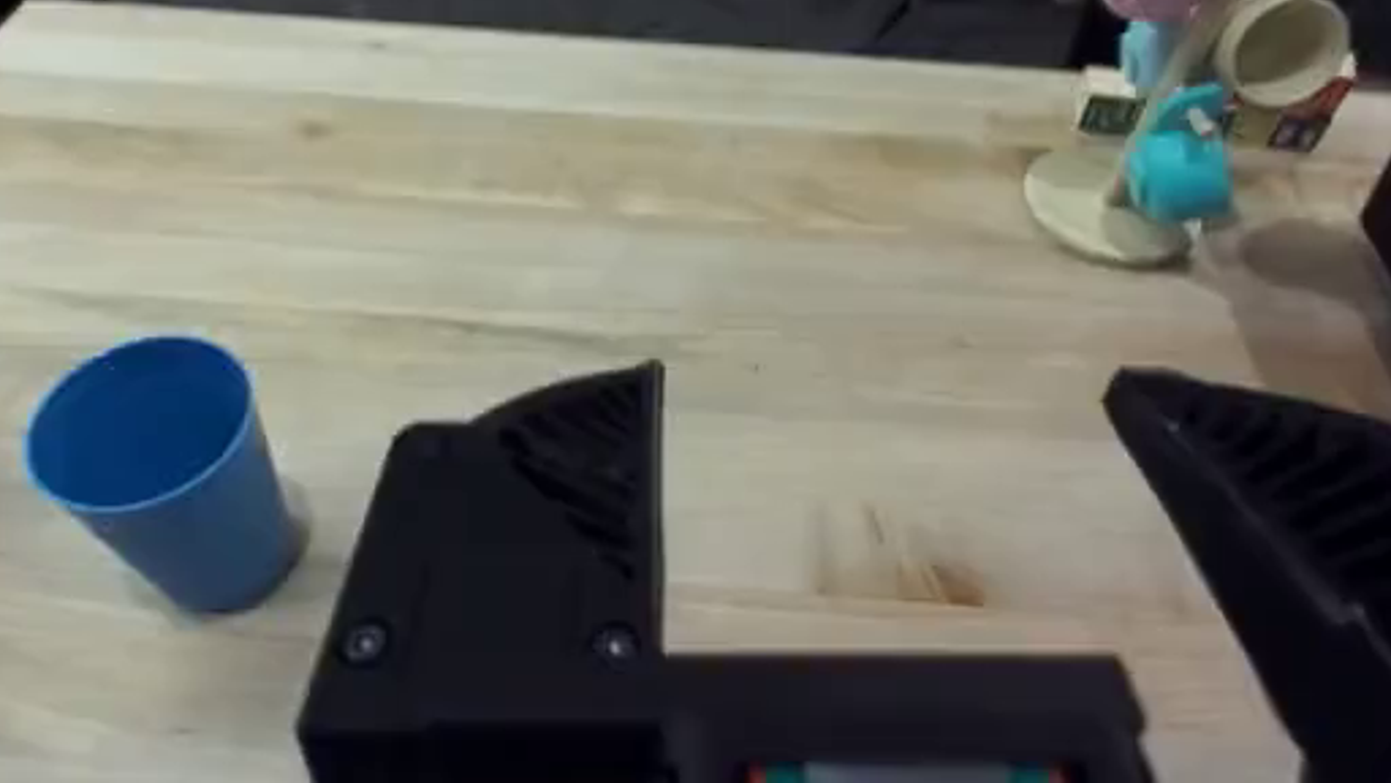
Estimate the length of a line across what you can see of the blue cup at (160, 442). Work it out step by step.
Physical span ≈ 11.3 cm
Edges: (76, 370), (297, 559)
Apparent span = √((297 − 76)² + (559 − 370)²) = 291 px
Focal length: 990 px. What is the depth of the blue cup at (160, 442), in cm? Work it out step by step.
Distance = focal length × physical span ÷ apparent span = 990 × 11.3 ÷ 291 = 38.4 cm
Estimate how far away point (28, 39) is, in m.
0.659
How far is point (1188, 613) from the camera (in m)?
0.414
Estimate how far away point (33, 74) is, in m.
0.636
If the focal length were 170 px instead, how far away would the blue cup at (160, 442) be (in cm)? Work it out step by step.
Distance = focal length × physical span ÷ apparent span = 170 × 11.3 ÷ 291 = 6.6 cm
